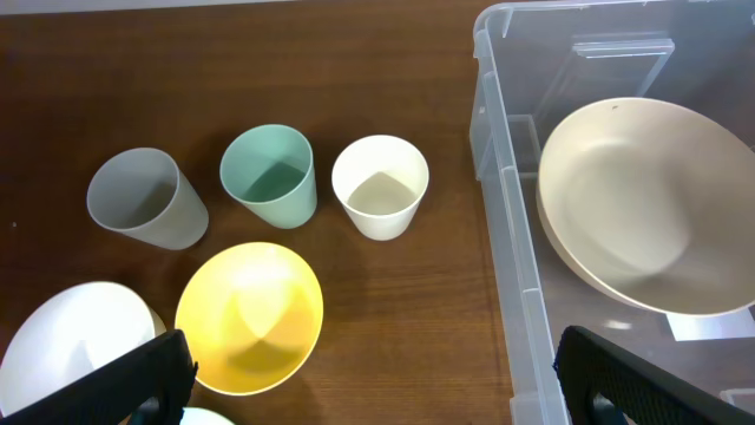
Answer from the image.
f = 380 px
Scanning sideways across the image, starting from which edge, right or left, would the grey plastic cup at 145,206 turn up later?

right

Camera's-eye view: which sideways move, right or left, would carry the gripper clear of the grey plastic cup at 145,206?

right

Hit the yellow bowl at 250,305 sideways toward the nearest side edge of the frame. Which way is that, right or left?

left

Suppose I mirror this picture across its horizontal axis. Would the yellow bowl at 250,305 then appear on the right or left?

left

